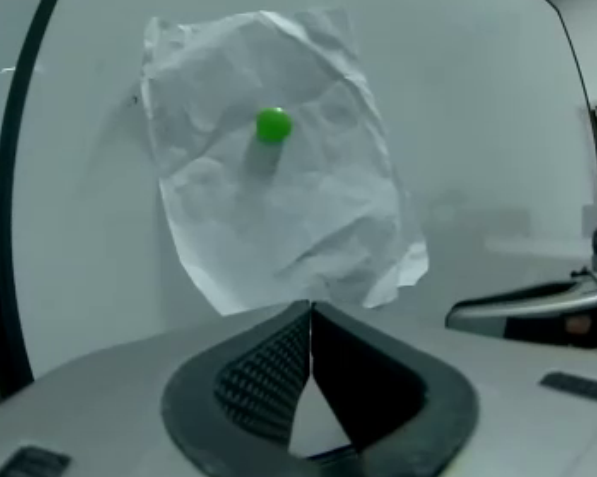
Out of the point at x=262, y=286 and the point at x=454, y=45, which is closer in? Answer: the point at x=262, y=286
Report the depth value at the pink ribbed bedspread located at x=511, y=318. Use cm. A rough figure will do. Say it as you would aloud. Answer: not visible
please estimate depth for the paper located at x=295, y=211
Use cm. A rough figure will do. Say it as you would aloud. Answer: twenty-two centimetres
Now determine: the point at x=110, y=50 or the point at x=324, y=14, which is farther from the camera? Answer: the point at x=324, y=14
